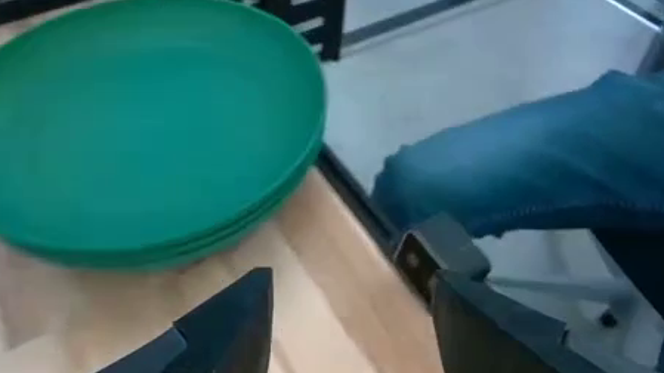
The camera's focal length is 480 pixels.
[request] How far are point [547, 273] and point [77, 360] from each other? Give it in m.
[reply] 1.20 m
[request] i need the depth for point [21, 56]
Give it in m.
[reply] 0.35 m
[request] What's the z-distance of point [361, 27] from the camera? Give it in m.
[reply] 1.88 m
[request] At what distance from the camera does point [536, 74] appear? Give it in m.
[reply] 1.76 m
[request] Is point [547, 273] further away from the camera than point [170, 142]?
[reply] yes
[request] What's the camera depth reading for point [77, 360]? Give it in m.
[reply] 0.26 m
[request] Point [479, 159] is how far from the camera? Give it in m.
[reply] 0.47 m
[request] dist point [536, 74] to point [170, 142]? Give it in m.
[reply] 1.68 m
